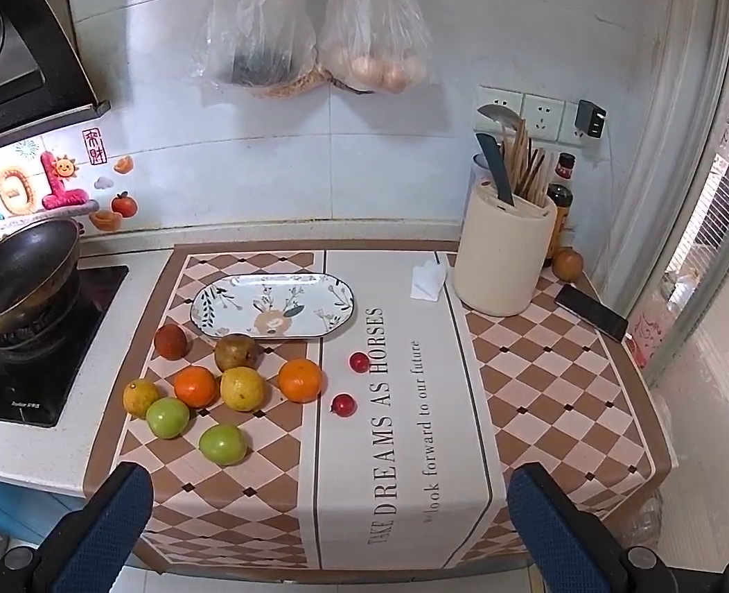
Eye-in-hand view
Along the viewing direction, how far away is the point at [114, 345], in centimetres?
The depth is 65.9 cm.

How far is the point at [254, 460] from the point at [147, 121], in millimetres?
Somewhere around 635 mm.

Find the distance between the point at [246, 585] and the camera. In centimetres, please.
Estimated at 99.7 cm.

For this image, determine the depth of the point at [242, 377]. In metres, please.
0.554 m from the camera.

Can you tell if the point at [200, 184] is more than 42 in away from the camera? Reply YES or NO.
NO.

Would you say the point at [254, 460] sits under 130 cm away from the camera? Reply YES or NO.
YES.

